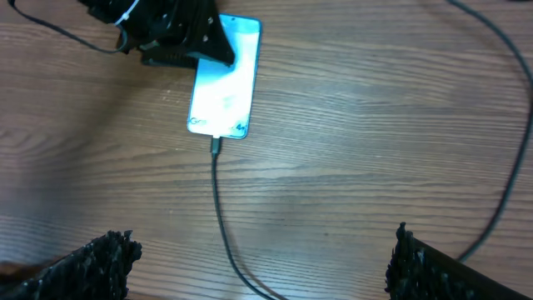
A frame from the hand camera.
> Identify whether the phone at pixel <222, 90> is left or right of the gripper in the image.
left
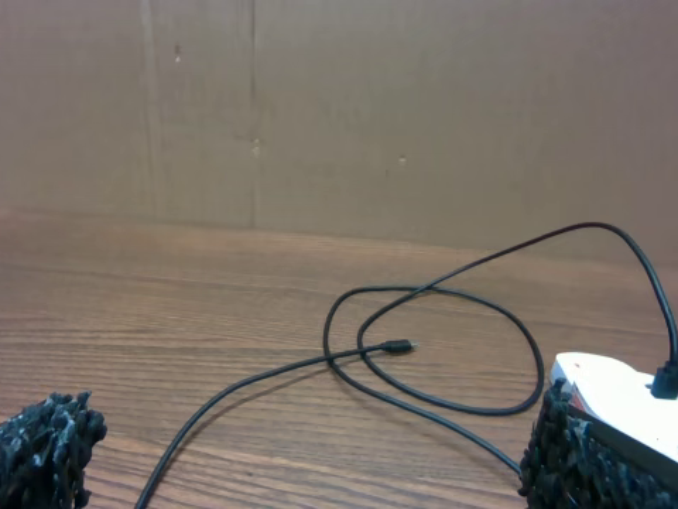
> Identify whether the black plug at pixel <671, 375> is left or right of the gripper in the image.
right
